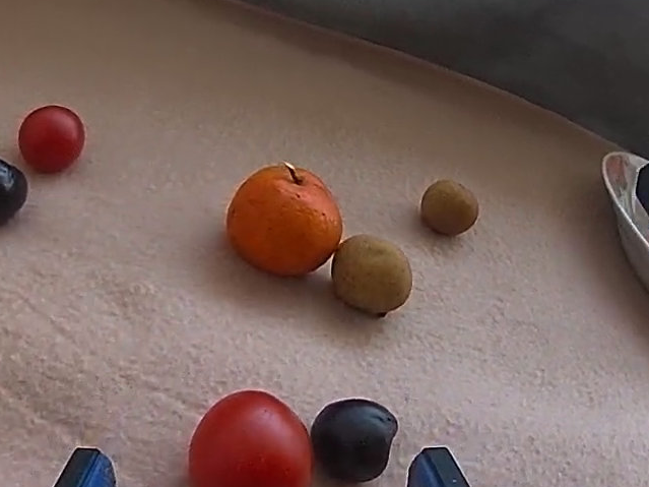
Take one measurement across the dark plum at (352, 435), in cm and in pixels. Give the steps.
True span ≈ 2.4 cm
Edge pixels: (339, 482), (363, 398)
Apparent span = √((363 − 339)² + (482 − 398)²) = 87 px
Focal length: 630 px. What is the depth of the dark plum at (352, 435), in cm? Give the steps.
Depth = focal length × true span / apparent span = 630 × 2.4 / 87 = 17.4 cm
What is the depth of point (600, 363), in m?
0.25
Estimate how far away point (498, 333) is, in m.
0.24
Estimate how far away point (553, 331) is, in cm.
25.6
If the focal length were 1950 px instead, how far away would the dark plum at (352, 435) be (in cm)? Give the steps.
Depth = focal length × true span / apparent span = 1950 × 2.4 / 87 = 53.8 cm
